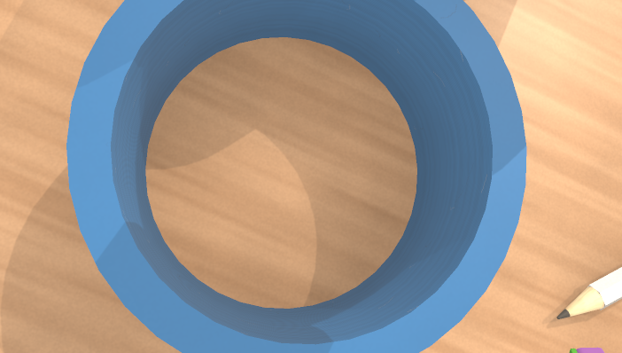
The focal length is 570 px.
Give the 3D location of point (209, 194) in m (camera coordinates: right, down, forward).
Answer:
(-0.028, 0.005, 0.157)

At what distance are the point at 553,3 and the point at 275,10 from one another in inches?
3.67

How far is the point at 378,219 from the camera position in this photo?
0.536ft

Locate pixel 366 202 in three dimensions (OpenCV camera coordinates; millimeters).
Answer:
(16, 7, 163)

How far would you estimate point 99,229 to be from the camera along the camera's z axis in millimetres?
106

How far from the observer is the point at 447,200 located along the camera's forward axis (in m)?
0.14

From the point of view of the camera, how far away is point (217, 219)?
157mm

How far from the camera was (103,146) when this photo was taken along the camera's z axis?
107 mm

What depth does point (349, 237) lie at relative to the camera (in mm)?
162

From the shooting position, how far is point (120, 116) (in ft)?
0.37

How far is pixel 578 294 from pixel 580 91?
2.44 inches

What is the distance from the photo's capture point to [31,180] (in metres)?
0.15

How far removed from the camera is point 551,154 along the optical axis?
0.17 m

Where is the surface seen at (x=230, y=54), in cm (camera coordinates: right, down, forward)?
(-2.2, -3.4, 16.1)

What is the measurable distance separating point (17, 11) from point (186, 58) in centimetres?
4.9
